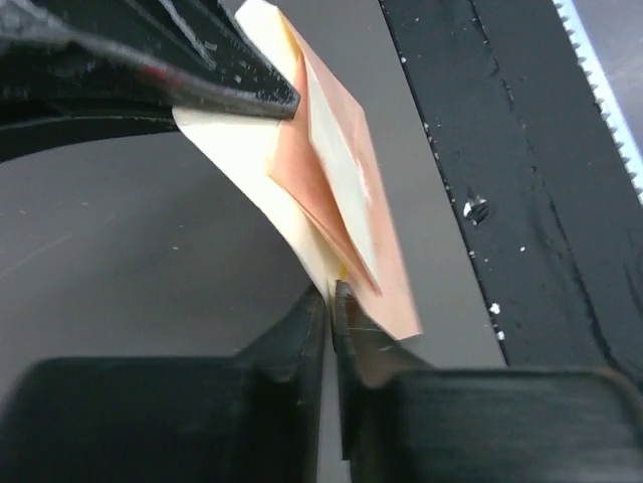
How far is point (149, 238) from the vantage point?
0.278 metres

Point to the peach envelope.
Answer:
[392,273]

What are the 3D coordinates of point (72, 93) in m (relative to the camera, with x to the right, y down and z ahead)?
(-0.061, -0.036, 0.093)

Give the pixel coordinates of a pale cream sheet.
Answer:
[242, 151]

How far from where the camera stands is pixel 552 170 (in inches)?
10.21

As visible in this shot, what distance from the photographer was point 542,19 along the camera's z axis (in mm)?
276

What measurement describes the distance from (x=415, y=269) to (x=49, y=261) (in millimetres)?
260

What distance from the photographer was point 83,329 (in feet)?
0.890

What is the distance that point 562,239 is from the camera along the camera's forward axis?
0.253m

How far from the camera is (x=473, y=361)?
25.0 cm

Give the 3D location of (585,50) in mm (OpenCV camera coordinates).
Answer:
(181, -133, 271)

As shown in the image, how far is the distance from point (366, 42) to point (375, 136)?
7.4 cm

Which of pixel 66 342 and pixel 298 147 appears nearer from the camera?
pixel 298 147

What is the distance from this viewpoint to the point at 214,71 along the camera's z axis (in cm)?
11.5

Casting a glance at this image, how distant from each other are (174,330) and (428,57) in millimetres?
262

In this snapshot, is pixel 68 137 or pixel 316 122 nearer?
pixel 68 137

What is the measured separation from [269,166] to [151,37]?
0.173 feet

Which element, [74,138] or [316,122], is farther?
[316,122]

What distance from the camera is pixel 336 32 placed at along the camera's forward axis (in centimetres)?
29.2
